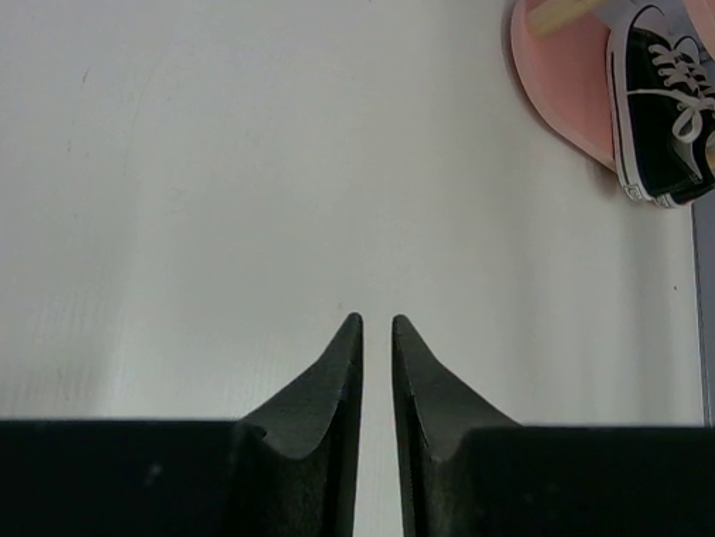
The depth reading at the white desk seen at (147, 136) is 352 mm.
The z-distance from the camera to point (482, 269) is 507 mm.
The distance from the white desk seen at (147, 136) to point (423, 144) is 234 mm.
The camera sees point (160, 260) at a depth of 345 mm.
